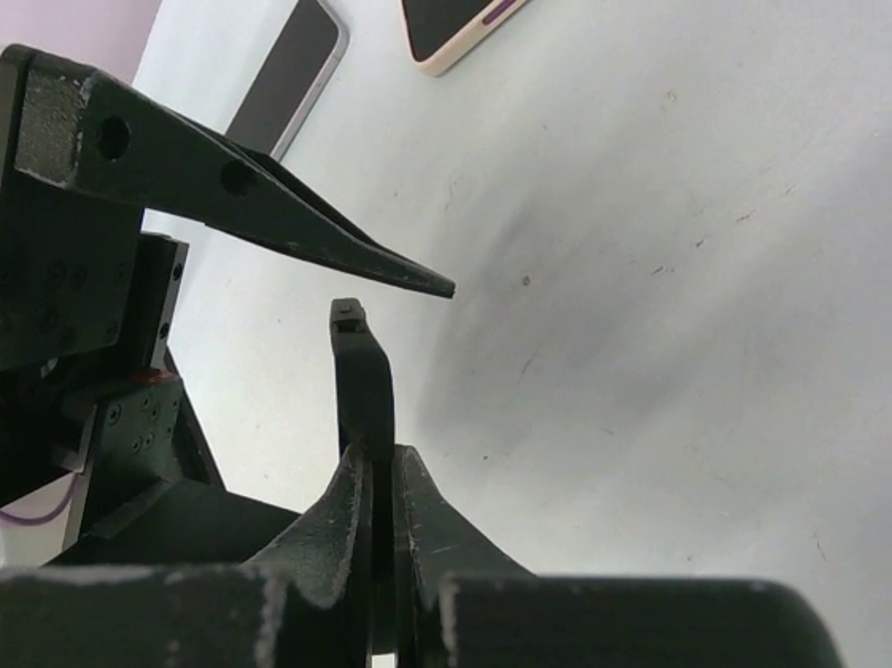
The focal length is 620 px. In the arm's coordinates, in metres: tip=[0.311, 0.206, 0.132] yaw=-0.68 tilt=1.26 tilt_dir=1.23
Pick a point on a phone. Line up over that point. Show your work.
Phone: at (444, 27)
Where the gripper would land: (615, 479)
Error right in the picture ≈ -0.058 m
Error up in the picture ≈ 0.222 m
Picture right, in the arm's axes = (cos(yaw), sin(yaw)) = (cos(-0.68), sin(-0.68)) = (0.778, -0.629)
Picture up, in the arm's axes = (-sin(yaw), cos(yaw)) = (0.629, 0.778)
Move = error right · picture right + error up · picture up = -0.058 · (0.778, -0.629) + 0.222 · (0.629, 0.778) = (0.095, 0.209) m
Target = tip + move = (0.311, 0.206) + (0.095, 0.209) = (0.406, 0.415) m
Distance to move = √(0.095² + 0.209²) = 0.230 m
Lined up before moving (within 0.02 m)? 0.230 ≥ 0.02, so no
